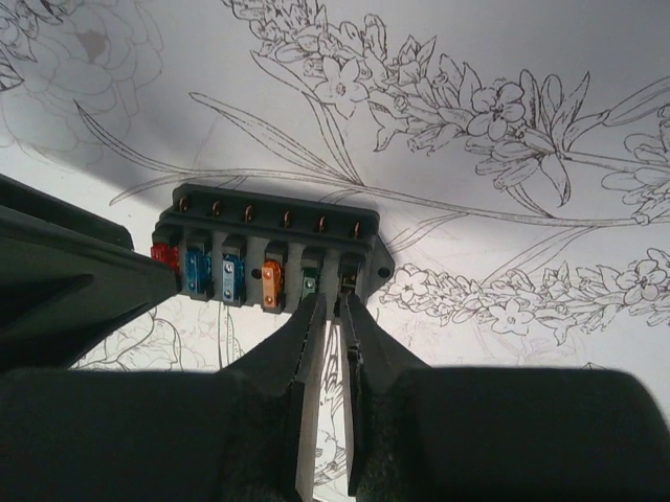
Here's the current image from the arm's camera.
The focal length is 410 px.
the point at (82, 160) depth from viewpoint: 8 inches
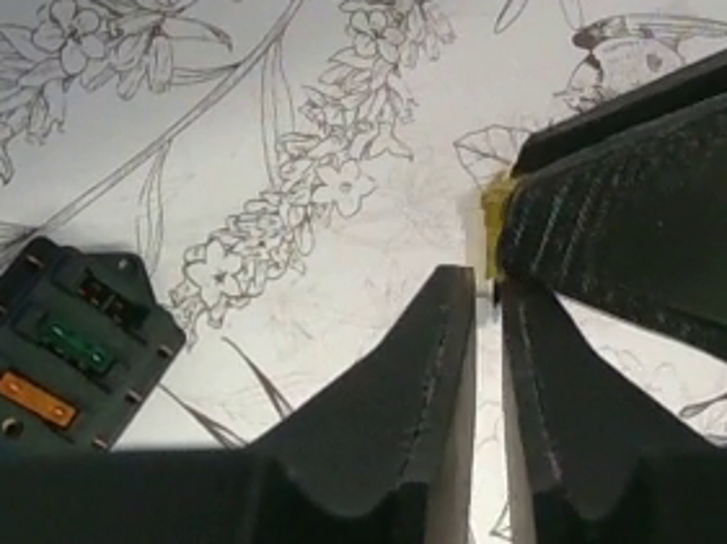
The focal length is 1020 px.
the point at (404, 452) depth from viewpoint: 3 inches
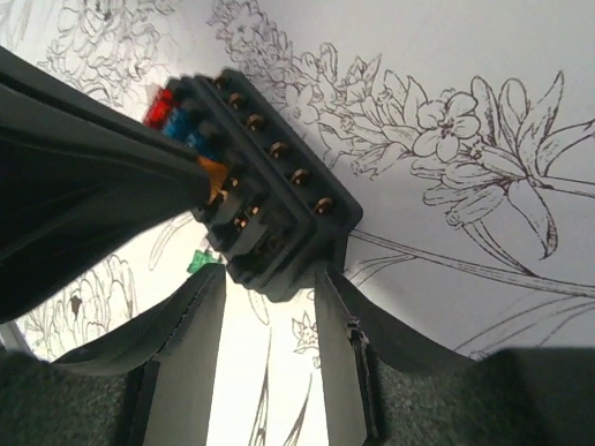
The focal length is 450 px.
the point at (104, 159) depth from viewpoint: 5 inches
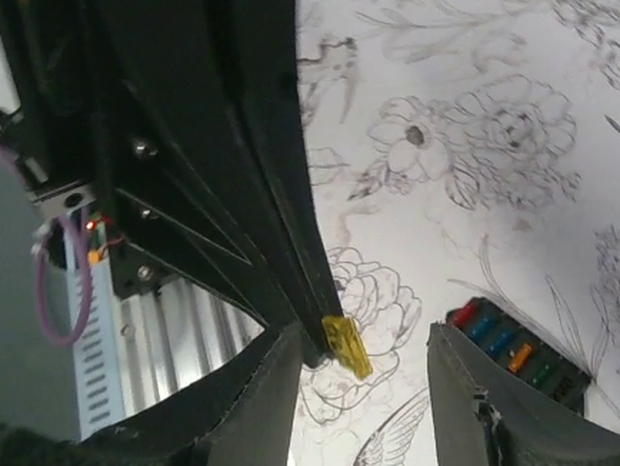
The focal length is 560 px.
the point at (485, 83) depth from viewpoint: 19 inches
